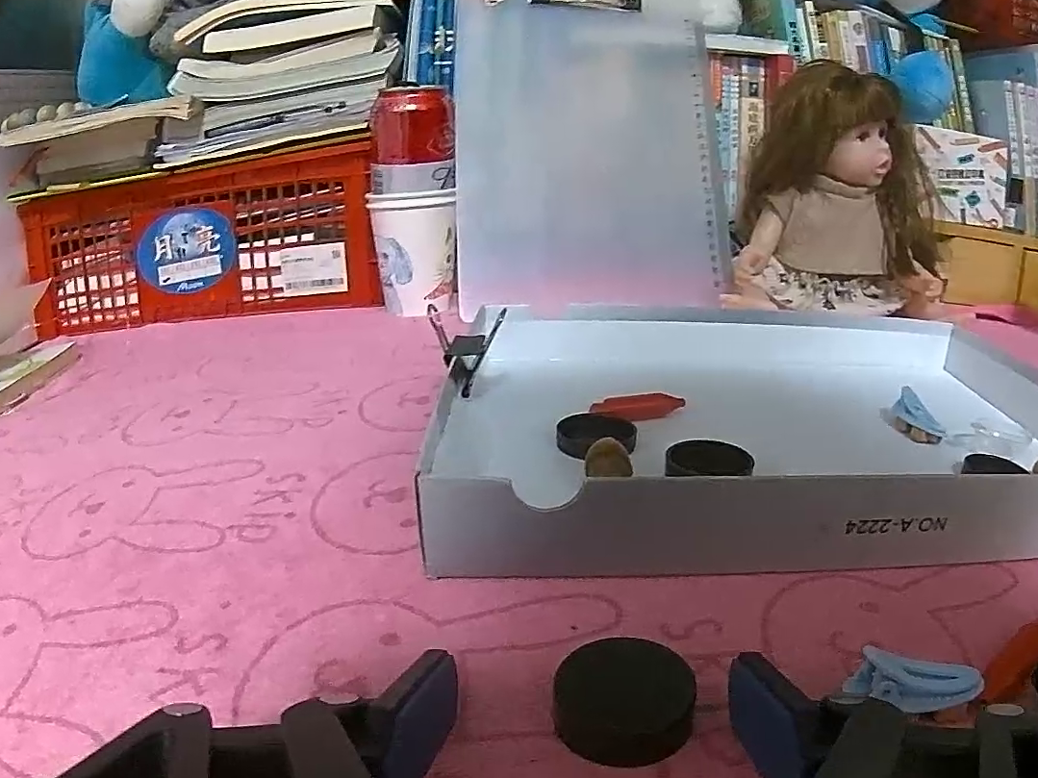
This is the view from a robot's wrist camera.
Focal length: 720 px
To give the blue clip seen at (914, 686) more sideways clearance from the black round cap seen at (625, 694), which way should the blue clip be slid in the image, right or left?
Right

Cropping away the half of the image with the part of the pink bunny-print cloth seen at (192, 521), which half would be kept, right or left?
Right

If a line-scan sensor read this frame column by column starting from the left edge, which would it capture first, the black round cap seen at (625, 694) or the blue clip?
The black round cap

